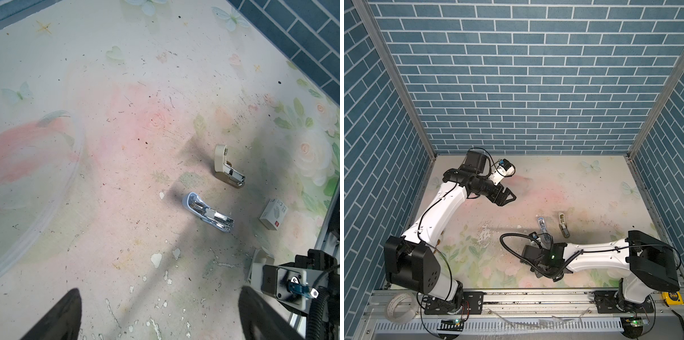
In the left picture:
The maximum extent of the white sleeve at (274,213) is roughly 58 millimetres.
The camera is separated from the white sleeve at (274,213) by 367 millimetres.
